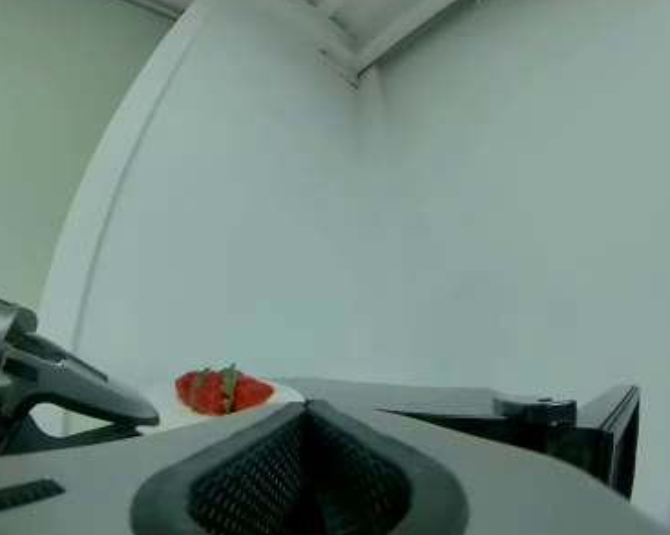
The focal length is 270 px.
<question>I need the actual distance from the surface at [324, 227] to the surface at [272, 373], not the on-screen one. [millimetres] Roughly is fine.</question>
<answer>561</answer>
<question>Camera distance of the surface at [344, 170] in millimetres? Roughly is fine.</question>
<answer>1210</answer>
<question>is the surface at [272, 373] nearer to camera compared to the surface at [324, 227]
Return a boolean.</question>
<answer>True</answer>
<question>how far apart the surface at [287, 287] and the surface at [344, 170]
[millimetres] Roughly is fine.</question>
<answer>633</answer>
<question>Compare the surface at [81, 395] with the surface at [548, 170]: which one is closer to the camera?</question>
<answer>surface at [81, 395]</answer>
<question>What depth does the camera see the surface at [287, 287] at in millimetres? Roughly is fine.</question>
<answer>882</answer>
<question>How far from the camera would you say the surface at [333, 70] is in millimetres? Roughly is fine.</question>
<answer>1388</answer>
